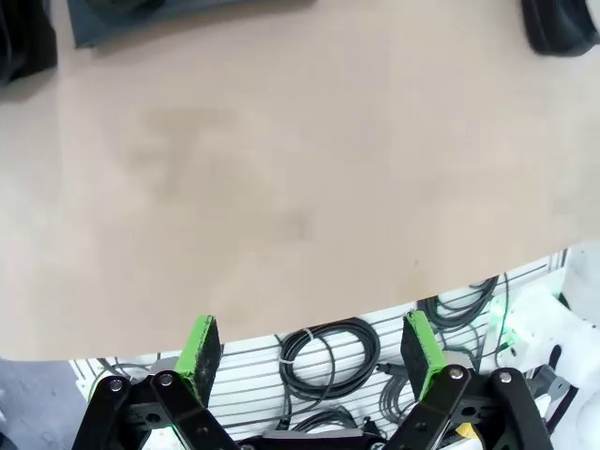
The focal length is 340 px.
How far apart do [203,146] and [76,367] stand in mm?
520

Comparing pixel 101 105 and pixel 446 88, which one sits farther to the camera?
pixel 446 88

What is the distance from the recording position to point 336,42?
288 millimetres

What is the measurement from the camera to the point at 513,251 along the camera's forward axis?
0.396 metres

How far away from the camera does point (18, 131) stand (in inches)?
10.17

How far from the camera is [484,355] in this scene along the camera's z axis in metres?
0.630

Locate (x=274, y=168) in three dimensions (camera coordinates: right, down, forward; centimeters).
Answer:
(-2.4, -5.7, 31.7)

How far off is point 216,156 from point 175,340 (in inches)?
8.33

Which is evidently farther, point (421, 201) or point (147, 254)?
point (421, 201)

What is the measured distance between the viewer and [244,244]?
334 millimetres

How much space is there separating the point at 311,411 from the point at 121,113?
597mm

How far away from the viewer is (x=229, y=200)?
12.56 inches

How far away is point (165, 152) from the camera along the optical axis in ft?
0.970

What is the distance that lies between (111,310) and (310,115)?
0.980 ft

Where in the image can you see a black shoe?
(562, 22)

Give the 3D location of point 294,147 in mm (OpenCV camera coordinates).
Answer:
(-4, -77, 314)

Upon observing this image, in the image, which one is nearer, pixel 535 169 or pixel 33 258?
pixel 33 258

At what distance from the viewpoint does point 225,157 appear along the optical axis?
30.7 centimetres
